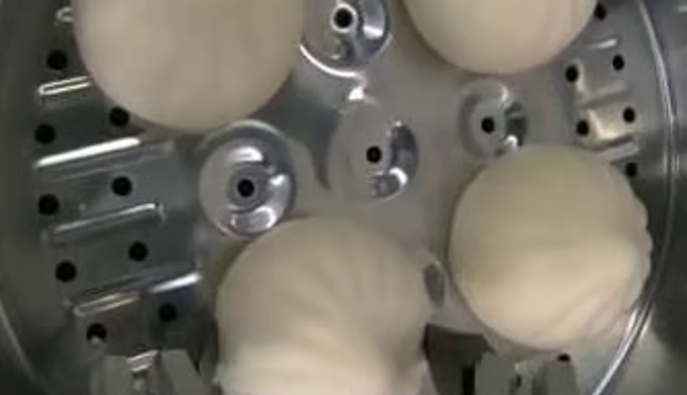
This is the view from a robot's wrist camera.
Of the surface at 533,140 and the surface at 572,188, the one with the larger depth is the surface at 533,140.
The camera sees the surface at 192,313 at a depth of 0.24 m.
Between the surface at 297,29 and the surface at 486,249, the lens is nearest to the surface at 297,29.
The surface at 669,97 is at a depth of 0.30 m.
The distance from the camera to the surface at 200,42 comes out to 0.20 m.
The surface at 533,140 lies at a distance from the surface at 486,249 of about 0.06 m.
